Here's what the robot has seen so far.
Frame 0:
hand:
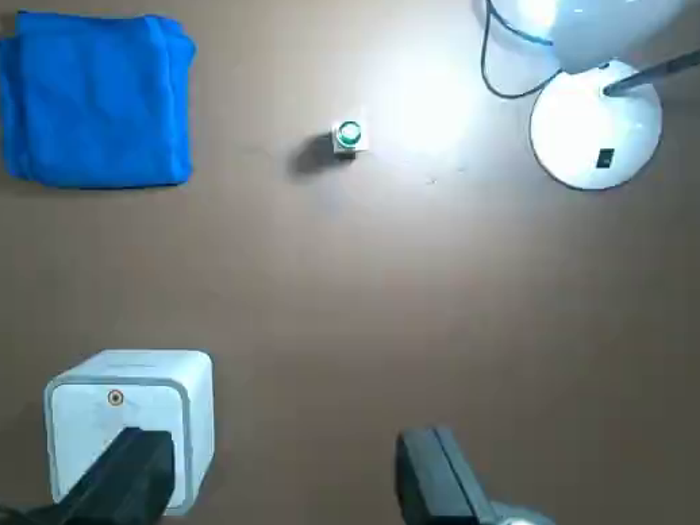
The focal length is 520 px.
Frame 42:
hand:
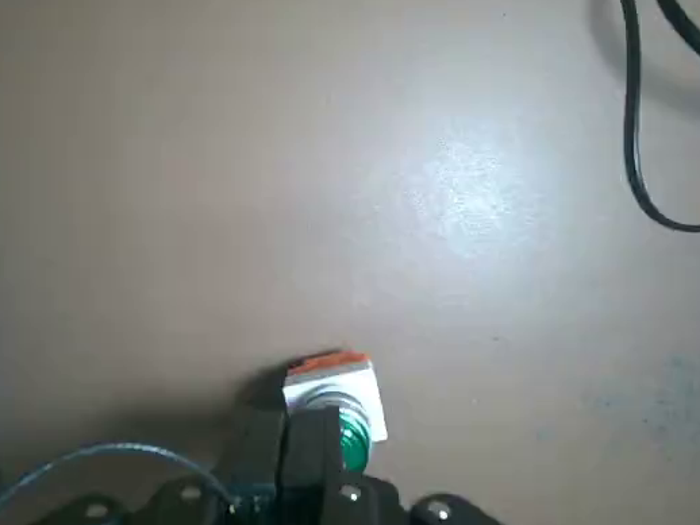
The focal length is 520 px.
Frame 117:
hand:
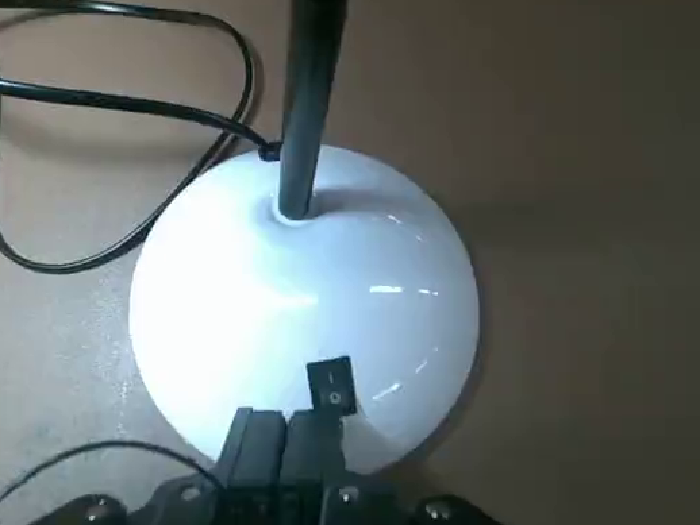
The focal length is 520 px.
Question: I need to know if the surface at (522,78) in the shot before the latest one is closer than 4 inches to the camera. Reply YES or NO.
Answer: NO.

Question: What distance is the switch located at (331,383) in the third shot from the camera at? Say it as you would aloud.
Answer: Seven inches.

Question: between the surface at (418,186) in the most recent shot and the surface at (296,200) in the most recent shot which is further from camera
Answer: The surface at (418,186) in the most recent shot.

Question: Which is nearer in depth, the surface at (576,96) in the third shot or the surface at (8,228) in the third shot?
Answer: The surface at (8,228) in the third shot.

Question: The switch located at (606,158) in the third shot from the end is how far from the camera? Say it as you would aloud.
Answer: Twenty-three inches.

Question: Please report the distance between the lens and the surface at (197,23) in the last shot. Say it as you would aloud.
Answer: Ten inches.

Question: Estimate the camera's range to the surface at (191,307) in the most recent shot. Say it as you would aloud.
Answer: Eight inches.

